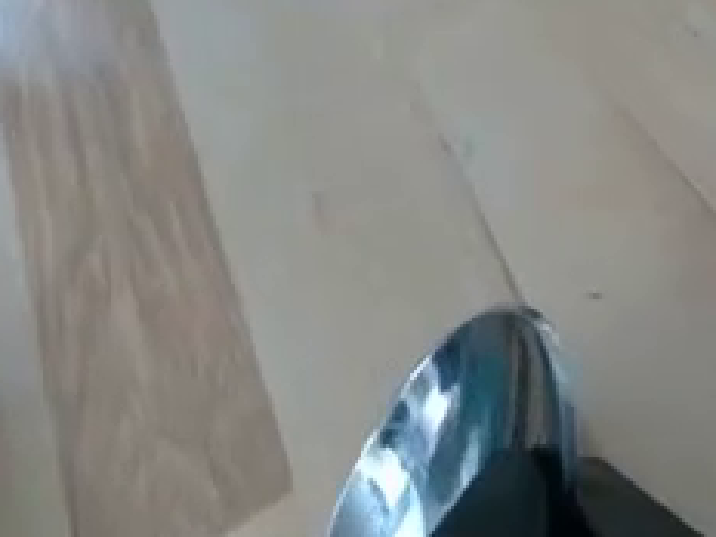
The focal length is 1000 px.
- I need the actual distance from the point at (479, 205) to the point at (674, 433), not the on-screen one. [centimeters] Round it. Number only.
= 5
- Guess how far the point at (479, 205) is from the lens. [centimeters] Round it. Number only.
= 14
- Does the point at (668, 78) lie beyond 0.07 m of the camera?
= Yes
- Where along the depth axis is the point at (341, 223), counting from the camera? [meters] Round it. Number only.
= 0.16
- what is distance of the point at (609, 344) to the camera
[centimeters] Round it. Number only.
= 13
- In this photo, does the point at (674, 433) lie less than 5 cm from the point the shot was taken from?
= No
